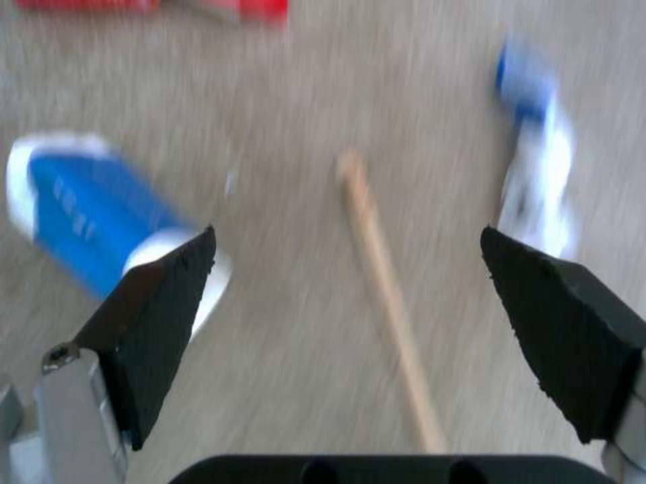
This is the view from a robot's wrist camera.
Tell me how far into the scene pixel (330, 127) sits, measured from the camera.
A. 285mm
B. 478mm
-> A
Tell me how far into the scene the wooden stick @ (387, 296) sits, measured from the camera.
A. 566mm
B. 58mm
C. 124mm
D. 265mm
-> D
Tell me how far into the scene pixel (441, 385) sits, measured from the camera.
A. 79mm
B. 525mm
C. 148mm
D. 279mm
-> D
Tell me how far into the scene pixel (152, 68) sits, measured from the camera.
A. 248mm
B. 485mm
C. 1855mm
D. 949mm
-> A
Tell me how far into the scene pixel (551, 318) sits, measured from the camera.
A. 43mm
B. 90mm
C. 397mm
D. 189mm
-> B
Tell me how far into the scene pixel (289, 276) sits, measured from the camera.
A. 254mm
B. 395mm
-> A
